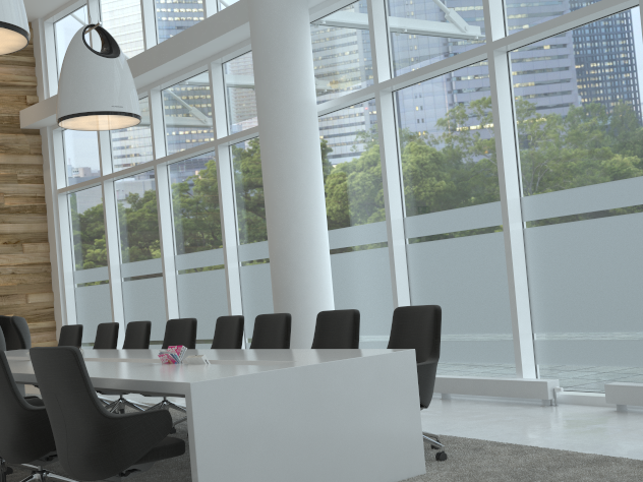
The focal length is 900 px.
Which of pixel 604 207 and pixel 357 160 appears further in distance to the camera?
pixel 357 160

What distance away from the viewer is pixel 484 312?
8483 mm

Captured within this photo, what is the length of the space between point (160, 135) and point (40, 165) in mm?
3475

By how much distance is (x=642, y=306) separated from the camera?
7.09m

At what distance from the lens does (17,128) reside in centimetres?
1538

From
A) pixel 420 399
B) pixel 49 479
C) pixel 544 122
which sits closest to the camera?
pixel 49 479

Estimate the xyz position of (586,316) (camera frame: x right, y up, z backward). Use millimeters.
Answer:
(2221, -636, -7533)

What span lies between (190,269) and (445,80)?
210 inches

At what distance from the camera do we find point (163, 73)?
1256 cm

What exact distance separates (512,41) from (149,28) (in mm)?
6852

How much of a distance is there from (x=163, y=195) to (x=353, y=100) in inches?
171

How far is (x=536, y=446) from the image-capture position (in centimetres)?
571

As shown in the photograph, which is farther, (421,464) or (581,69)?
(581,69)

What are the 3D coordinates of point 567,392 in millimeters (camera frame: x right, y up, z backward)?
(2103, -1293, -7675)

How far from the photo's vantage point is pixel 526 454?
18.1ft

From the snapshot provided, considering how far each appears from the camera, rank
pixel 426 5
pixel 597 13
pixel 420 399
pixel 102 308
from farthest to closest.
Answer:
pixel 102 308 > pixel 426 5 > pixel 597 13 > pixel 420 399

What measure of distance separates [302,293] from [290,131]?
5.62ft

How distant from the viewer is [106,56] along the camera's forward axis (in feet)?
30.7

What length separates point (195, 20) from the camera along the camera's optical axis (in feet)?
40.8

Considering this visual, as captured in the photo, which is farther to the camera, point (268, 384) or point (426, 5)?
point (426, 5)

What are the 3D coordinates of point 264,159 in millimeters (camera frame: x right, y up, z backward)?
(-617, 878, -9730)

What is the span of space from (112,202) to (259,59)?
5.43m

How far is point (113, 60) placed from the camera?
9.39 meters
